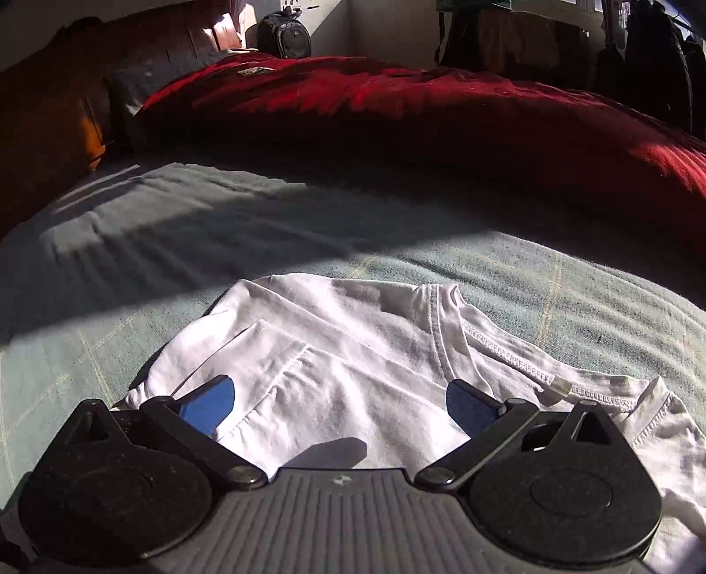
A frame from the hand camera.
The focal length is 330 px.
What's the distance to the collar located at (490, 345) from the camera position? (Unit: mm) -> 205
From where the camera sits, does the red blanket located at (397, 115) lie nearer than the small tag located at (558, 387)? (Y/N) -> N
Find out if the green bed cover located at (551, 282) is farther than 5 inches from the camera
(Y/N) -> Y
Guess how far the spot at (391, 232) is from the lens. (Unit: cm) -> 32.1
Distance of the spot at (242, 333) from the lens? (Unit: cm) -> 23.1
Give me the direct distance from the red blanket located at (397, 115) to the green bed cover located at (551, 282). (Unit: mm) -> 305
